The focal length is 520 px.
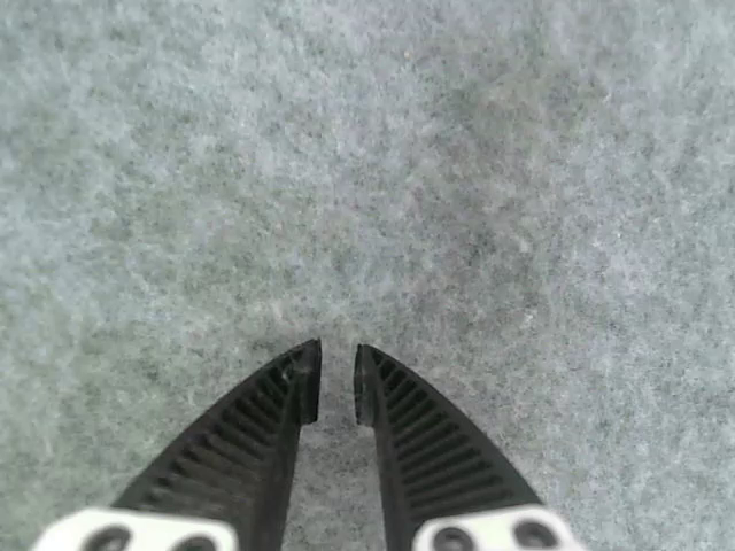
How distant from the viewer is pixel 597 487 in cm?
15.4

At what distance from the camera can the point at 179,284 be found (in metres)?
0.126

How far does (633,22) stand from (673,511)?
151 millimetres

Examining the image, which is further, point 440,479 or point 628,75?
point 628,75

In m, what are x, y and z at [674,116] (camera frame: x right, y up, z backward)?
(0.092, 0.050, -0.162)

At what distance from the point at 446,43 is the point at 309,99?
0.138 feet

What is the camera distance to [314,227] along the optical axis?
0.439ft

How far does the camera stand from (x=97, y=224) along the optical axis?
0.122m

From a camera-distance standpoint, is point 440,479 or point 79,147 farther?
point 79,147

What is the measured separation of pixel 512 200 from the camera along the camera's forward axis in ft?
0.485

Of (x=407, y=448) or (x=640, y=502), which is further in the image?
(x=640, y=502)

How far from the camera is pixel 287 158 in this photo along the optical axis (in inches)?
5.22

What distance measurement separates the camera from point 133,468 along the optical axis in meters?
0.122

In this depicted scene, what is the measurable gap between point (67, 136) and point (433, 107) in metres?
0.091

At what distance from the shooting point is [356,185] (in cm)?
13.7

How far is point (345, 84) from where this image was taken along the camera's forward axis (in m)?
0.137

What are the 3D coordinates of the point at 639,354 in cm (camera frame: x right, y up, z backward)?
(7.9, -2.4, -15.8)

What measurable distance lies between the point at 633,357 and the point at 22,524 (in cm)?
16.6

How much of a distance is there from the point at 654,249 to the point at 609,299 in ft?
0.072

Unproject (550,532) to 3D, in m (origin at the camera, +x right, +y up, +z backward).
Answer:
(0.025, -0.037, -0.075)

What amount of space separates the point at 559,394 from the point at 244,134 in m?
0.113
